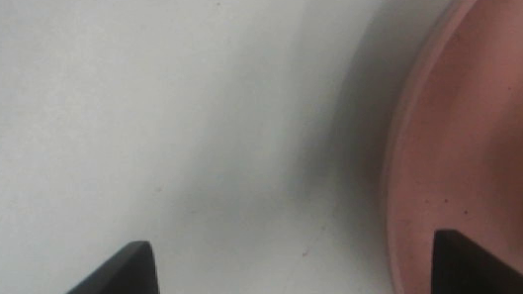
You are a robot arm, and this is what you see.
1. In the wrist cam view, is the pink plate at <502, 74> up or down from where the gripper points, and by how much?
It's 3.0cm up.
2. does the gripper need to shift left to line up with the pink plate at <502, 74>
(Y/N)
N.
